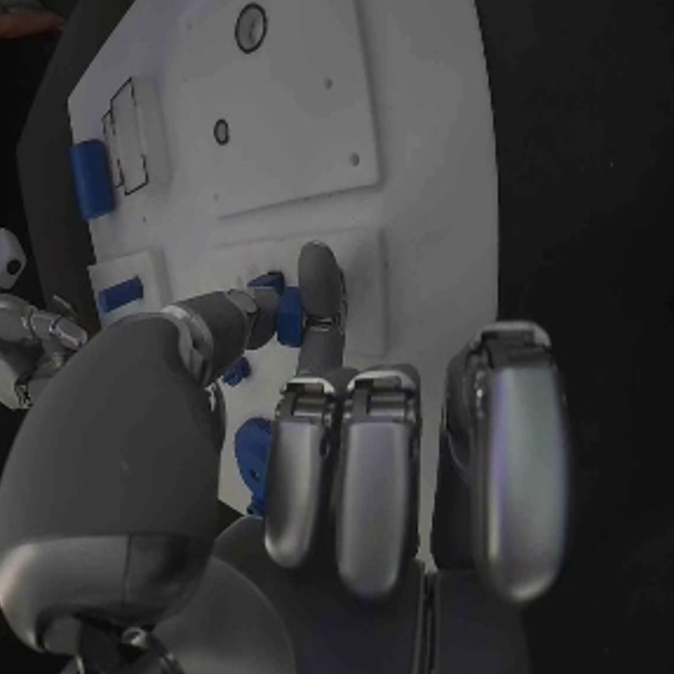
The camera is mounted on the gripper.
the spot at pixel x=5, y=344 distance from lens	7.6 inches
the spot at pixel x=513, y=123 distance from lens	4.5 inches
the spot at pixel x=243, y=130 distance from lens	6.1 inches
